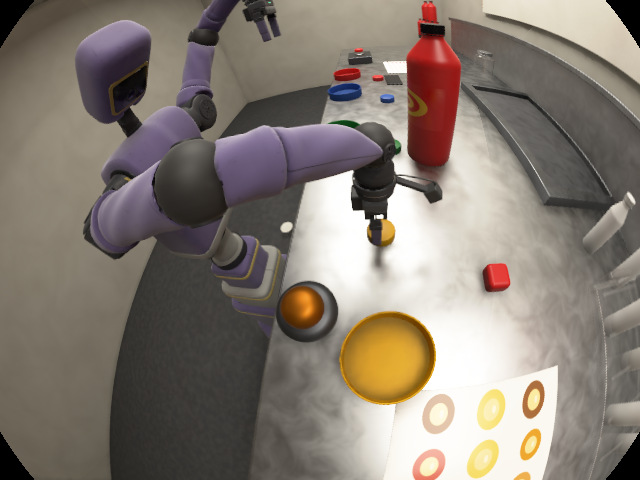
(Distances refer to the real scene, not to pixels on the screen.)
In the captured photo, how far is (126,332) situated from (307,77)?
14.102 feet

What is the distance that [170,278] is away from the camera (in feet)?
5.49

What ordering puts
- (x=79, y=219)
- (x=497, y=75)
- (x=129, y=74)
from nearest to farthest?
(x=129, y=74) < (x=497, y=75) < (x=79, y=219)

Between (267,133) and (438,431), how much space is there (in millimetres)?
462

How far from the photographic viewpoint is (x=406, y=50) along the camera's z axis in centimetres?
129.2

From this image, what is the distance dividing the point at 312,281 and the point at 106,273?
2180 mm

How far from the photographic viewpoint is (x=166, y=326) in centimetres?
142.1

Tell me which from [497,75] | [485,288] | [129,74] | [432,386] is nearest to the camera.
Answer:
[129,74]

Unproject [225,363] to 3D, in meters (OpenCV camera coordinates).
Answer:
(-0.599, 0.783, 1.191)

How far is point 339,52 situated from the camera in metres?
2.64

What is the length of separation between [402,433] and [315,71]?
4.12 meters

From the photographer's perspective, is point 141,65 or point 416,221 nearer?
point 141,65

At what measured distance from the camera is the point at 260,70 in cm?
299.7

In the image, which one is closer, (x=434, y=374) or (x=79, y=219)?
(x=434, y=374)

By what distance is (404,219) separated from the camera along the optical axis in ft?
1.51

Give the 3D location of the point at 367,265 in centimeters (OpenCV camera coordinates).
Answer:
(9.1, 4.9, 42.4)

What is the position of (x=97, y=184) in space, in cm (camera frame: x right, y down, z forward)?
(-199.3, -49.7, 126.2)

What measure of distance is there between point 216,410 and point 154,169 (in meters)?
1.51

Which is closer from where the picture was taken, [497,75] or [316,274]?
[316,274]

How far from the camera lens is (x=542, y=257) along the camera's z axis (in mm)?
322

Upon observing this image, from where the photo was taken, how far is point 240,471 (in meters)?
0.77

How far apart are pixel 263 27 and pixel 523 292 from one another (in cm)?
75.6

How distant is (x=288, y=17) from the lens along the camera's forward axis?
2.16 metres
